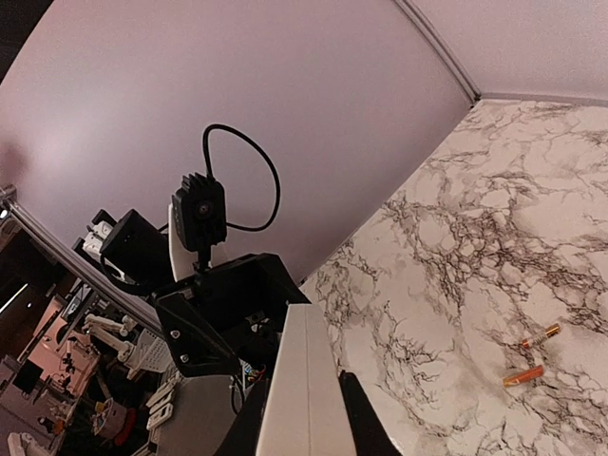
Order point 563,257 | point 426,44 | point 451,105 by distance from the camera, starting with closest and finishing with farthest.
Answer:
point 563,257, point 426,44, point 451,105

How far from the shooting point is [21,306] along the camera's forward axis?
3449 mm

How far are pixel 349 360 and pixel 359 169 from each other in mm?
450

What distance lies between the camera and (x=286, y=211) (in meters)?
0.759

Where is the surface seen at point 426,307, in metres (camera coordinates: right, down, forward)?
(0.179, 0.113, 0.420)

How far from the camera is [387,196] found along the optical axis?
0.786 metres

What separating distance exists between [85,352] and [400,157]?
3818 millimetres

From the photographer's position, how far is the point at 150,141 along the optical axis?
66.2 cm

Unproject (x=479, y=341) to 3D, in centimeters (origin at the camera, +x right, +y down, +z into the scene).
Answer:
(21.0, 13.3, 32.0)

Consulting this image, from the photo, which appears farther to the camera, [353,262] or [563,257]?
[353,262]

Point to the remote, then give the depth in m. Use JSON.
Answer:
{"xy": [304, 389], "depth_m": 0.076}

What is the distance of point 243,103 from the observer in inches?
26.35

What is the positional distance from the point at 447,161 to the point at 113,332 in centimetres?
140.8

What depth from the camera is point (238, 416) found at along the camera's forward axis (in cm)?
7.4

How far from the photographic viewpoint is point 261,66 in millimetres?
649

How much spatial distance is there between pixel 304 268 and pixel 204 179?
1.991ft

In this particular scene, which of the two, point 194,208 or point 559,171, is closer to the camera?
point 194,208

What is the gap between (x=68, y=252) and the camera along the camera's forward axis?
2.323 feet
